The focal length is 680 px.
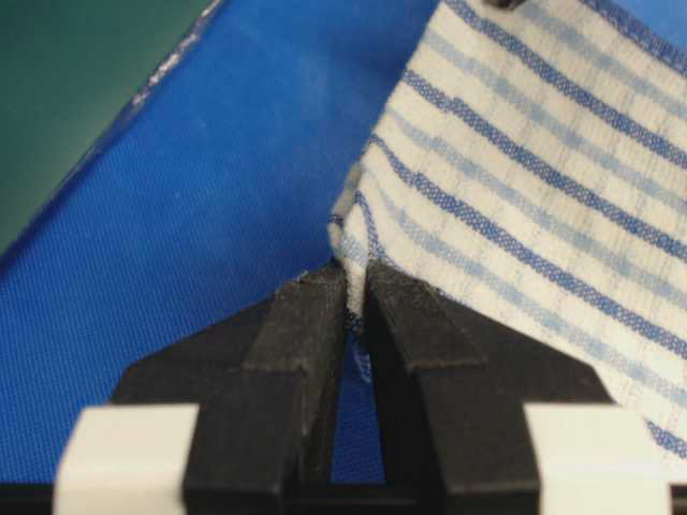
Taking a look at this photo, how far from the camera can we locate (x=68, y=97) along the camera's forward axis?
219 millimetres

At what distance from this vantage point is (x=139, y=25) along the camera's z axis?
0.760 ft

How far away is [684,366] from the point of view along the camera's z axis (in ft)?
0.61
